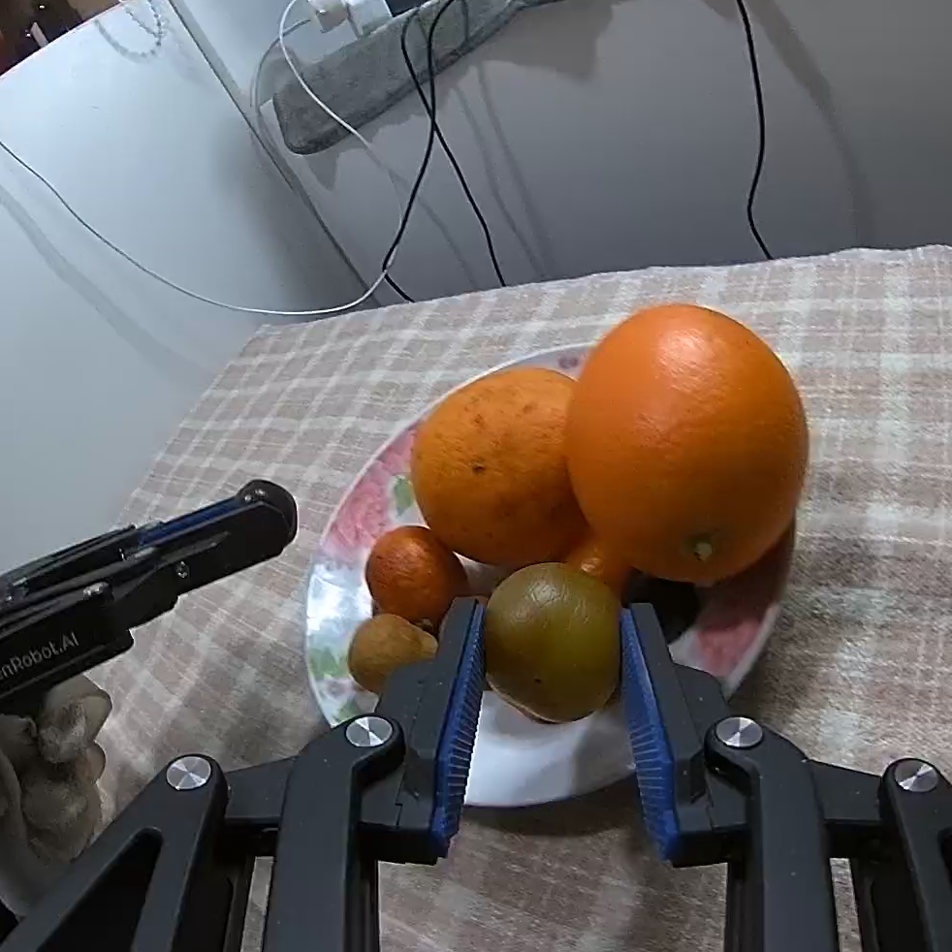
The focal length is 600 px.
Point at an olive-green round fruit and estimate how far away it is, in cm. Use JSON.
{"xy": [554, 623], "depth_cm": 12.4}
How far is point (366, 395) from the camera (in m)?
0.361
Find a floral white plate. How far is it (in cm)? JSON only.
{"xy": [522, 763], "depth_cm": 15.1}
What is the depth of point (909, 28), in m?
0.252
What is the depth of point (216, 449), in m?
0.419
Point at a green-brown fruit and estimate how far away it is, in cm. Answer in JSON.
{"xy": [387, 641], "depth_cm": 17.5}
